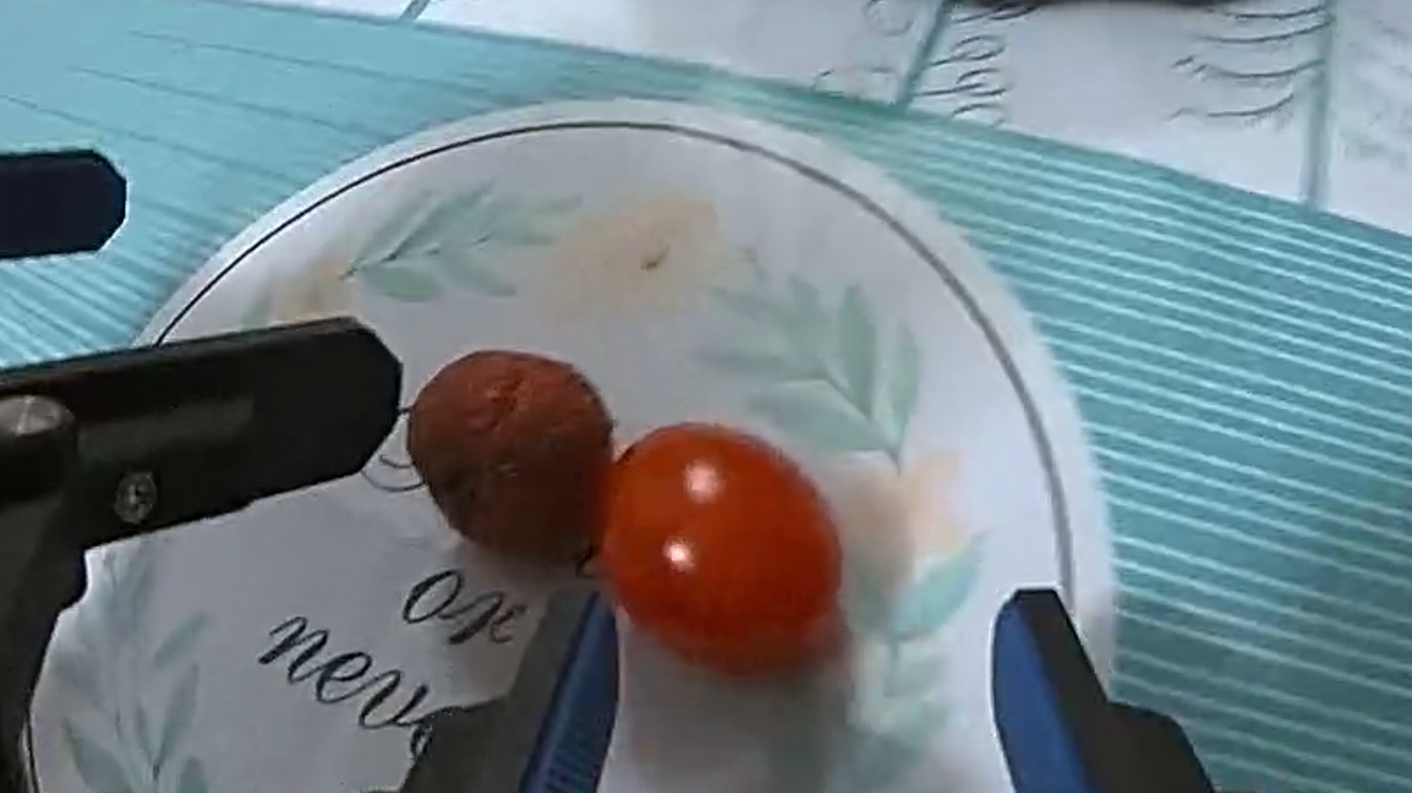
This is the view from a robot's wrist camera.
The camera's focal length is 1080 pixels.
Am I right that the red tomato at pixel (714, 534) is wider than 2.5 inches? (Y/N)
N
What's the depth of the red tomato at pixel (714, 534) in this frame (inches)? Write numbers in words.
Five inches
